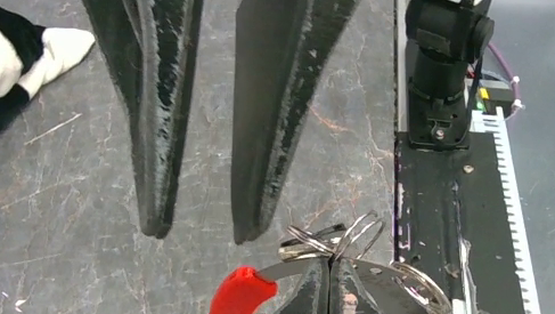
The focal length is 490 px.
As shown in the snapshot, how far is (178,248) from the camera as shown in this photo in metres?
0.48

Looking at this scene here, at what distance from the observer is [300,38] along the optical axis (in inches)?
3.91

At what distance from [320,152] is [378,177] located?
0.07 meters

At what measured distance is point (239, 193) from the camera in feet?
0.38

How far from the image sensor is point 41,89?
64.7 cm

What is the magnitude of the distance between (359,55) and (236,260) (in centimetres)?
34.5

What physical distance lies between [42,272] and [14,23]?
296mm

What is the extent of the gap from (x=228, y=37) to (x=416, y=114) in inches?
11.45

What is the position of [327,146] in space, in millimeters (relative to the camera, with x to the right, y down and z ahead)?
(58, -11, 559)

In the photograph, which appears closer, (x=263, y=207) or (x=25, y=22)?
(x=263, y=207)

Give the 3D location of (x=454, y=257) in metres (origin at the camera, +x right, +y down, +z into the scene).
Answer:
(0.169, 0.096, 0.450)

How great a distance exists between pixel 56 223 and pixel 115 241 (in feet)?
0.22

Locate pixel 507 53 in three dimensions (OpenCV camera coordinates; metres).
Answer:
(0.316, -0.143, 0.659)

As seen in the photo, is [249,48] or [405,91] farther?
[405,91]

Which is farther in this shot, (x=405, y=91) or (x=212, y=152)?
(x=405, y=91)

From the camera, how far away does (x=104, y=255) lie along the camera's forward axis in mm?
479

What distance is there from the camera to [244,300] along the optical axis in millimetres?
164

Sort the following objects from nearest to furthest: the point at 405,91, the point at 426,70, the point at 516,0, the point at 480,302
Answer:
the point at 480,302 → the point at 426,70 → the point at 405,91 → the point at 516,0

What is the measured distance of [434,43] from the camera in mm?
515

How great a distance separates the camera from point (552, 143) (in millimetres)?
541

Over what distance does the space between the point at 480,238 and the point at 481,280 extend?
4.8 cm

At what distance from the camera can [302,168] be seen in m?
0.54

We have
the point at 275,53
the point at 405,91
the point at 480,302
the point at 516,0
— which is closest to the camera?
the point at 275,53
